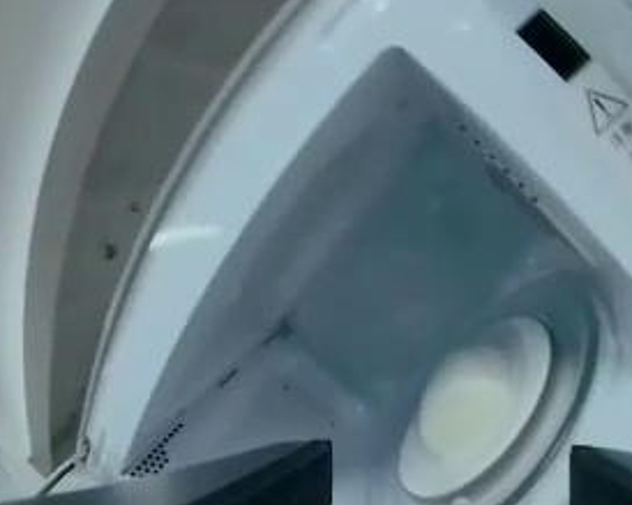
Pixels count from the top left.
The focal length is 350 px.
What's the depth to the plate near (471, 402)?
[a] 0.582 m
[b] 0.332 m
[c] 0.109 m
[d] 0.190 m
d
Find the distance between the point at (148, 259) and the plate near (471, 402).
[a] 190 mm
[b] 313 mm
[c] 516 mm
a
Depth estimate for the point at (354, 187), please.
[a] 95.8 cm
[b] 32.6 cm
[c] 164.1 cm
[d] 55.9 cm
b
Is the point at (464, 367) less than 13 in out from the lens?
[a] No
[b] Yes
b
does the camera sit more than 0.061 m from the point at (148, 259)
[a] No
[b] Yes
b
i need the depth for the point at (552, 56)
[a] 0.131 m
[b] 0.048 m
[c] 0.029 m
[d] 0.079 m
d
